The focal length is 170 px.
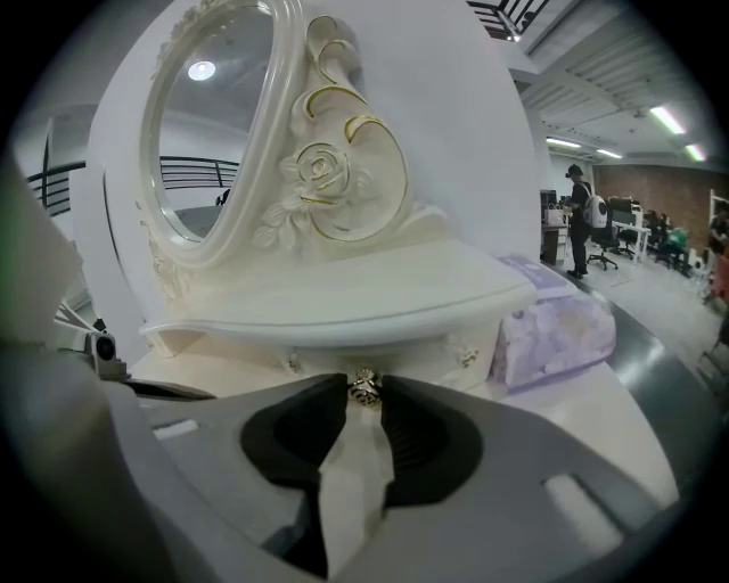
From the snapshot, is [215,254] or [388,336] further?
[215,254]

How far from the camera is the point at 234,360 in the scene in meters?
0.220

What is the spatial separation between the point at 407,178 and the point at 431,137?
6.7 centimetres

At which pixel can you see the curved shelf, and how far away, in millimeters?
[343, 302], 92 millimeters

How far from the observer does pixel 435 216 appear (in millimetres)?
165

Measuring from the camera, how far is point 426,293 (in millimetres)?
79

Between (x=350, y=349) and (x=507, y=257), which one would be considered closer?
(x=350, y=349)

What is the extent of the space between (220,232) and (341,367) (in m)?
0.260

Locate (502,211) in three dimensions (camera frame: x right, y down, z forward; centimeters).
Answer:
(17.4, -10.2, 17.0)

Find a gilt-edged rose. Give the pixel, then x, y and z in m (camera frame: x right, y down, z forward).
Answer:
(325,171), at (-0.039, -0.118, 0.146)

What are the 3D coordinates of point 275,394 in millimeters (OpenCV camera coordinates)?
(-40, 46, 65)

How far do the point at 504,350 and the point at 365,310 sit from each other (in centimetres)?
9.5

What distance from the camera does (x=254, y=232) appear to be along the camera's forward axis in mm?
210

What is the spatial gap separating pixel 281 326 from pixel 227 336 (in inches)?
2.63

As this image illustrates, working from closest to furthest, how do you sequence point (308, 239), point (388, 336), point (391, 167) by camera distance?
point (388, 336) → point (391, 167) → point (308, 239)

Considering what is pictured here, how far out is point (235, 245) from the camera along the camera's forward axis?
217 millimetres

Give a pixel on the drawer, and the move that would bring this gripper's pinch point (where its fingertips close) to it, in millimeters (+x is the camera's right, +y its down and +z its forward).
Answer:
(416,359), offset (40, -9, -2)

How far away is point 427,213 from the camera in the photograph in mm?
164

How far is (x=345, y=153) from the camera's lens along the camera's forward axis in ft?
0.492

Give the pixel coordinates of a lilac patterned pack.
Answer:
(554,330)

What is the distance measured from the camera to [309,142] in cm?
15.0

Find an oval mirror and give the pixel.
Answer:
(212,126)
